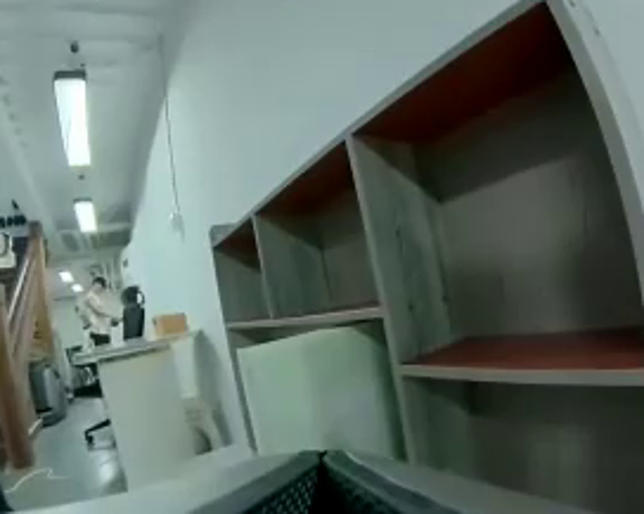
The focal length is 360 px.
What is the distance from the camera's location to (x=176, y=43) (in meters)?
1.65

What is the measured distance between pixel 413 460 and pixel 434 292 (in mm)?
201

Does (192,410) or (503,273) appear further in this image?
(192,410)

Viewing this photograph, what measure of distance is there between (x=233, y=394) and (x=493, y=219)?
1.28 m

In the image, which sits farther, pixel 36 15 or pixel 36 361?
pixel 36 361

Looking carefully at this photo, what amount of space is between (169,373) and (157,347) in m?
0.12

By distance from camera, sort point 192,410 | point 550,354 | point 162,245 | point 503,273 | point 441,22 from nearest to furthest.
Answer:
point 550,354
point 503,273
point 441,22
point 192,410
point 162,245

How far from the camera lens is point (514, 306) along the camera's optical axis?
0.38 meters

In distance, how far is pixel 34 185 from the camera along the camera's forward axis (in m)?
3.08

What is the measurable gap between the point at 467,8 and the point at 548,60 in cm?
18.0

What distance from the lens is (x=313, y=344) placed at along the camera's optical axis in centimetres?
42.5

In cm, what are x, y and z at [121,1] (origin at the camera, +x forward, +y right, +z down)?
(163.9, -112.0, -146.3)

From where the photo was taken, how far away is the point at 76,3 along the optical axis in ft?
5.04

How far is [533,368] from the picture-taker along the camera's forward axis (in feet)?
0.81

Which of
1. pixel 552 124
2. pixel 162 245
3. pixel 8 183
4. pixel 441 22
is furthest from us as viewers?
pixel 8 183

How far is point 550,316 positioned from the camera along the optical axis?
343 mm

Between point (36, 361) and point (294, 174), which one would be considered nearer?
point (294, 174)

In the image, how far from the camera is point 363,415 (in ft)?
1.45

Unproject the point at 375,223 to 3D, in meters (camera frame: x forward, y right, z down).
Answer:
(0.395, 0.059, -0.037)

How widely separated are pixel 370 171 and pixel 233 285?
603mm

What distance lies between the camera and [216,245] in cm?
87.9

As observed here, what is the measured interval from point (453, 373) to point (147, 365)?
1151mm

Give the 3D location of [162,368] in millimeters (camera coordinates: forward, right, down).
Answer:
(1193, -583, 400)
